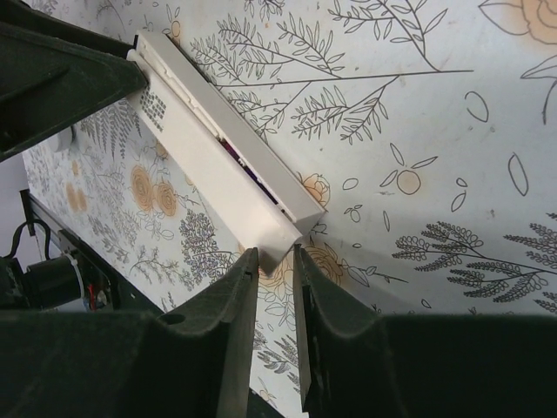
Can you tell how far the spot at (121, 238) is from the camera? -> The depth is 35.0cm.
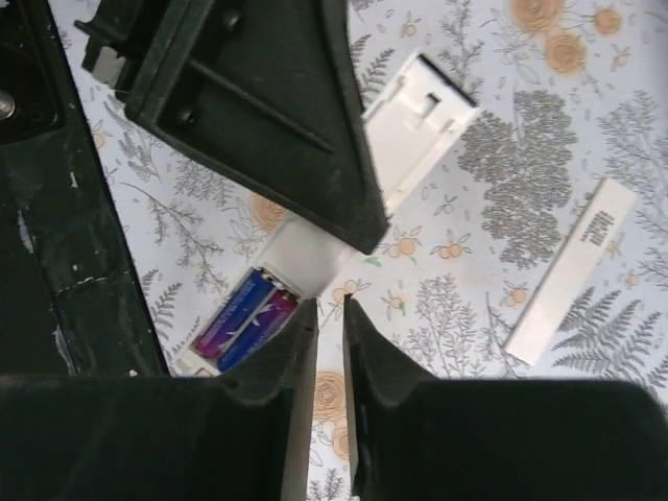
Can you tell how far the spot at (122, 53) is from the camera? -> The depth is 10.7cm.
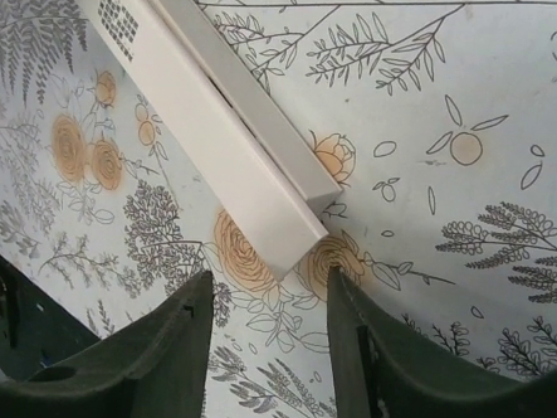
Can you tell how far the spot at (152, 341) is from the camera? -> The depth is 9.1cm.
